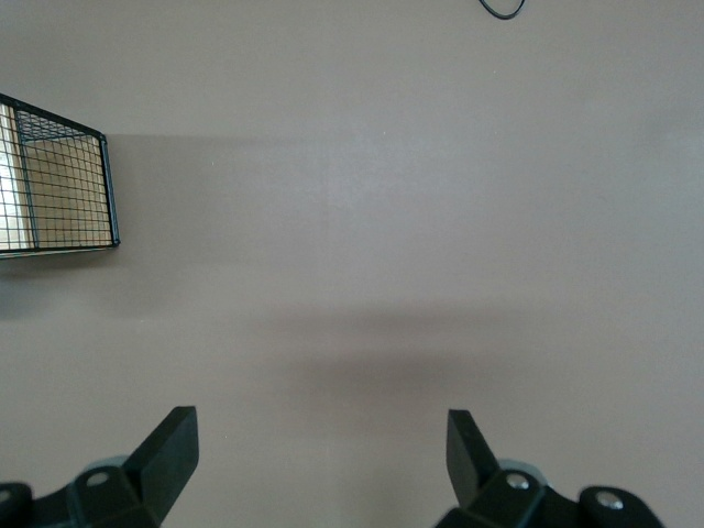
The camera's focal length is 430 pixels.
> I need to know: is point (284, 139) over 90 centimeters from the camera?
No.
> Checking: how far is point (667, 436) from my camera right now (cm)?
58.8 centimeters or so.
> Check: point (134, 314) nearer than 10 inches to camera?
No.
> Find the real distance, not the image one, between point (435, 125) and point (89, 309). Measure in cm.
Best guess: 54.7 centimeters.
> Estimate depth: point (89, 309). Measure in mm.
Around 604 millimeters.
